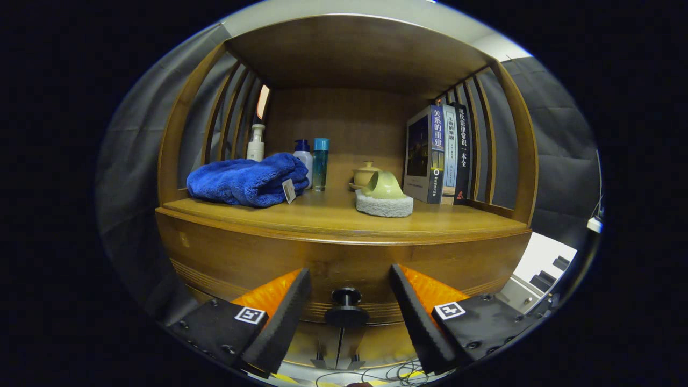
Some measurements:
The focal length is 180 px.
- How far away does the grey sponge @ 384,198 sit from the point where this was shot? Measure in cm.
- Estimated at 21.9 centimetres.
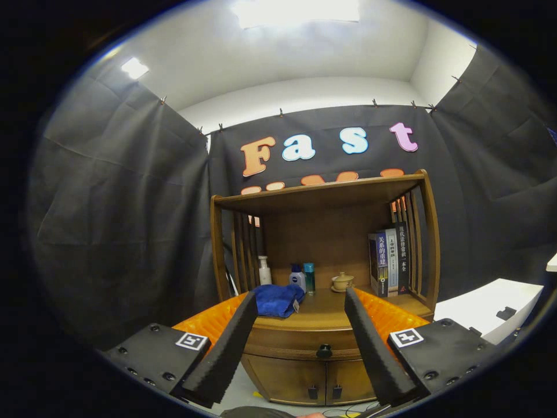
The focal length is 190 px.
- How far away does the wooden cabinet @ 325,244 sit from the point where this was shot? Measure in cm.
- Estimated at 76.8 centimetres.
